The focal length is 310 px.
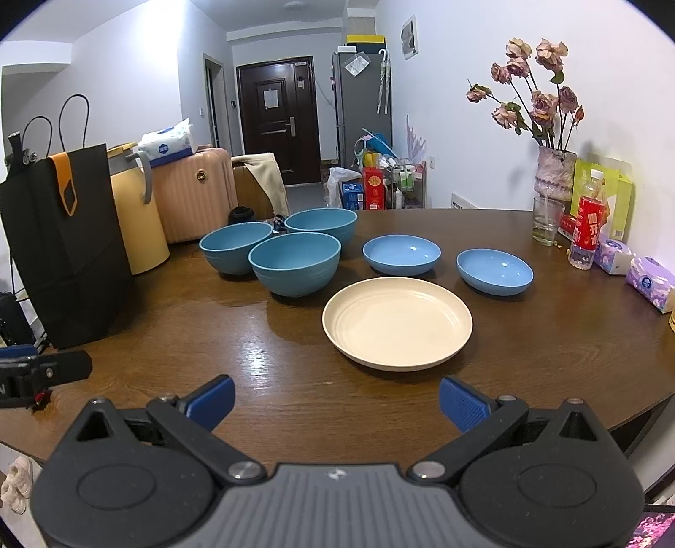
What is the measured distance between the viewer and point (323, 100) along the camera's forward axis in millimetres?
3740

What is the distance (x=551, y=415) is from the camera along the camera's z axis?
74 mm

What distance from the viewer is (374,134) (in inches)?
102.55

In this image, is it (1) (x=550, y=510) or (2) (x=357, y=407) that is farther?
(2) (x=357, y=407)

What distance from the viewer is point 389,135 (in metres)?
2.90

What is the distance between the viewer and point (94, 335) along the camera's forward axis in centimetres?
42.0

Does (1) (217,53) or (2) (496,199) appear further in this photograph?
(1) (217,53)

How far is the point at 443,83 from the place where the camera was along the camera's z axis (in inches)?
56.84

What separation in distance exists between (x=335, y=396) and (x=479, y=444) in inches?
10.85

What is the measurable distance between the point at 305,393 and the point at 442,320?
216 millimetres

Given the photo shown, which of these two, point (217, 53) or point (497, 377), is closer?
point (497, 377)

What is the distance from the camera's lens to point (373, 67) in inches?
94.20

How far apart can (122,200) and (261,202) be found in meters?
0.49

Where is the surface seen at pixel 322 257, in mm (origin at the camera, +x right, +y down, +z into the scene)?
(-30, -79, 540)

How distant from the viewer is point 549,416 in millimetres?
74

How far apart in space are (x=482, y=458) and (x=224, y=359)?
0.38 m

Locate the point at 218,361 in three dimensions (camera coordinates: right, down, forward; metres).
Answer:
(-0.158, 0.076, 0.383)

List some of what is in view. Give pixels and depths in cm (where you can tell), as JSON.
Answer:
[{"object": "glass", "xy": [548, 221]}, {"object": "cream plate", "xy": [396, 322], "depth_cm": 42.5}, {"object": "red-labelled bottle", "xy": [588, 223], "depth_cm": 47.9}, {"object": "wooden table", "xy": [295, 404], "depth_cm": 32.0}]
